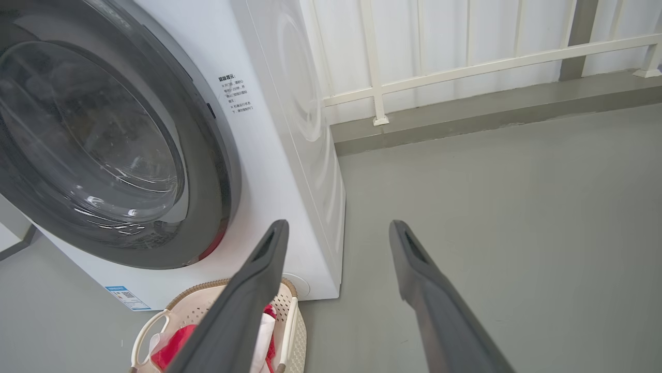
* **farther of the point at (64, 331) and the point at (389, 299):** The point at (64, 331)
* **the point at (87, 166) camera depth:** 50.5 cm
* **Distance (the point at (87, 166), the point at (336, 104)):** 99.6 cm
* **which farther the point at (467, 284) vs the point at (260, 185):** The point at (467, 284)
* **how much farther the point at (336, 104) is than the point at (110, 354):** 60.9 cm
